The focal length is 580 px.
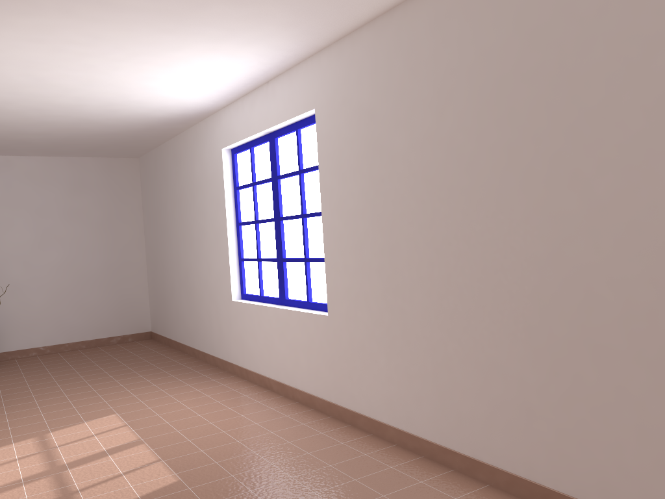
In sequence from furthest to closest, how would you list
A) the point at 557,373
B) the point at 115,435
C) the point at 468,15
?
the point at 115,435, the point at 468,15, the point at 557,373

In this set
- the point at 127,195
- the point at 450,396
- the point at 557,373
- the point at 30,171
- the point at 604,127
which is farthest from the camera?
the point at 127,195

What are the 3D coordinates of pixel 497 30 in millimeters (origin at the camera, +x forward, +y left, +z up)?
(2596, -745, 985)

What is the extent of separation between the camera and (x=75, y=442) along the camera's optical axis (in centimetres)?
383

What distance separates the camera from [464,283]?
9.43ft

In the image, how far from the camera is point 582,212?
2303 mm

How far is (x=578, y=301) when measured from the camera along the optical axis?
234 cm

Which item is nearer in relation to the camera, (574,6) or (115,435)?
(574,6)

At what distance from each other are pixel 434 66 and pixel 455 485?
2.10 meters

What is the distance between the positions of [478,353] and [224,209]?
10.8ft

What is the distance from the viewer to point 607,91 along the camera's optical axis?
218cm

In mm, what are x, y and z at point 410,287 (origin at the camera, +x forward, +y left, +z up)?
(3229, -439, -213)

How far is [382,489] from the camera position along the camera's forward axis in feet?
9.30

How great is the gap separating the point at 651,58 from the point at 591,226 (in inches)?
25.2

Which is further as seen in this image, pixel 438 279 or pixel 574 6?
pixel 438 279

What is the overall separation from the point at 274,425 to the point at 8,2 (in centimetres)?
290

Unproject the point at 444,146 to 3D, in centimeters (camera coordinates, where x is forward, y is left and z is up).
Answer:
(293, -57, 52)

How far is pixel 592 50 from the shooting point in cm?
222

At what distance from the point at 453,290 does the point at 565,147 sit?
92cm

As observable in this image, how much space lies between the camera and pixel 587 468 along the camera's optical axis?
2359mm

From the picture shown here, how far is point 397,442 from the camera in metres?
3.41

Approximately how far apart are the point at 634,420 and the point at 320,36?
2702mm

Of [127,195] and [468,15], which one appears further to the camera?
[127,195]
